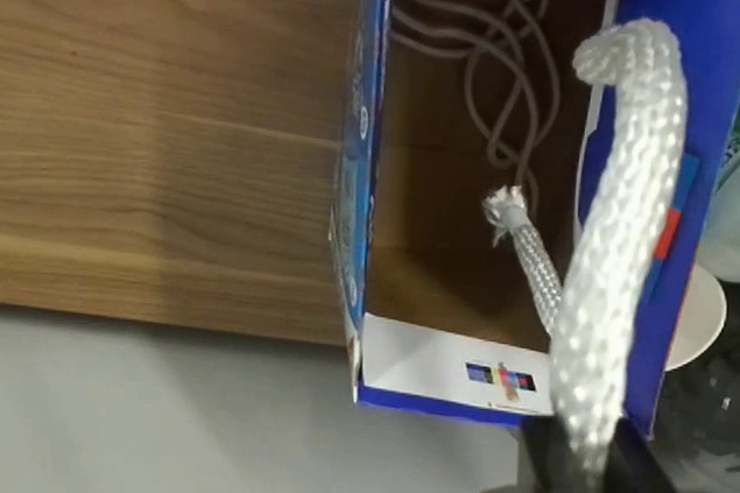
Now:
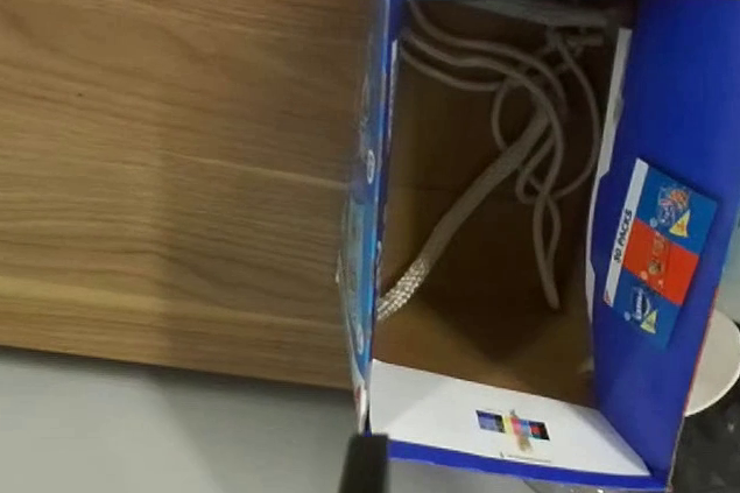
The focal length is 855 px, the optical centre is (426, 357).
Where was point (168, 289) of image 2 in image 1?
[163, 247]
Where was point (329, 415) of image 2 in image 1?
[322, 371]
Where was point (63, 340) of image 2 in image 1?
[60, 298]
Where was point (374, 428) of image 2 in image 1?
[367, 378]
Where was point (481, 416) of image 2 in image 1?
[470, 368]
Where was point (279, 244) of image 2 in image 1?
[272, 202]
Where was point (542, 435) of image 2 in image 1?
[529, 386]
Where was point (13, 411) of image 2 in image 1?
[12, 368]
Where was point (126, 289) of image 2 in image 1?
[121, 247]
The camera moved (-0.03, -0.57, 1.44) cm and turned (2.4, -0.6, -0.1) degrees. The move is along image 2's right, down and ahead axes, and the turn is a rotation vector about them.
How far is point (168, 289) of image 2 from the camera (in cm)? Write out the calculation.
Match in image 1: (163, 247)
Lens distortion: small
Without the rotation = (163, 247) rotated by (-2.4, 0.6, 0.1) degrees = (174, 283)
Shift in x = 174 - 168 = 6 px, too small to triangulate
Estimated depth ≈ 61.0 cm
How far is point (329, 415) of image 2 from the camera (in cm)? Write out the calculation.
Match in image 1: (322, 371)
Lens distortion: small
Without the rotation = (322, 371) rotated by (-2.4, 0.6, 0.1) degrees = (331, 407)
Shift in y = 407 - 415 = -8 px, too small to triangulate
Estimated depth ≈ 66.2 cm
